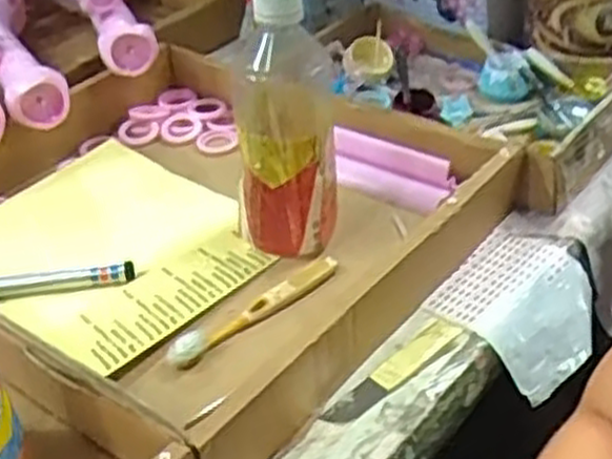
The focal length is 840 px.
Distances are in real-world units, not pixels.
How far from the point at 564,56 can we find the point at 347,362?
417mm

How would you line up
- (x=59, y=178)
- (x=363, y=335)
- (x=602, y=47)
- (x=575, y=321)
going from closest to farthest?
(x=363, y=335), (x=575, y=321), (x=59, y=178), (x=602, y=47)

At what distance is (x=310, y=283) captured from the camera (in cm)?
57.7

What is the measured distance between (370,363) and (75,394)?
178mm

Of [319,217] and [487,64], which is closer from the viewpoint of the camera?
[319,217]

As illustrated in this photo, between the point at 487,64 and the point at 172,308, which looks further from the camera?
the point at 487,64

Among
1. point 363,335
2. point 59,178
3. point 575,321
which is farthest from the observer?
point 59,178

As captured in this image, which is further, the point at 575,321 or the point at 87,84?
the point at 87,84

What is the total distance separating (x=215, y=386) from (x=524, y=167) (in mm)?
282

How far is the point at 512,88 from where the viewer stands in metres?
0.785

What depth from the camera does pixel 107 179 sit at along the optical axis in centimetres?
68.6

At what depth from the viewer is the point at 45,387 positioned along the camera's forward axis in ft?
1.598

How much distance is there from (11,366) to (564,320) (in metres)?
0.360

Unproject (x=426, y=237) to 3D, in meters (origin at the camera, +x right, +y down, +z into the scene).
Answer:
(0.078, 0.005, 0.545)

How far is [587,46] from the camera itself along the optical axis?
768 millimetres

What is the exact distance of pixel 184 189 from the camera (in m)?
0.692

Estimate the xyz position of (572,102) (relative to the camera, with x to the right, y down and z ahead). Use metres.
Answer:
(0.229, -0.109, 0.728)

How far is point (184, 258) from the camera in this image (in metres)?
0.598

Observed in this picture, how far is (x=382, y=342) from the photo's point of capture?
1.754ft

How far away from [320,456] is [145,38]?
44.7 centimetres

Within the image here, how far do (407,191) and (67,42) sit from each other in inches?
20.78

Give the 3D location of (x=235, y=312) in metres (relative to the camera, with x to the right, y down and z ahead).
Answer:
(-0.047, 0.055, 0.553)

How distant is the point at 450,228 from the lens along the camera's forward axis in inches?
22.25
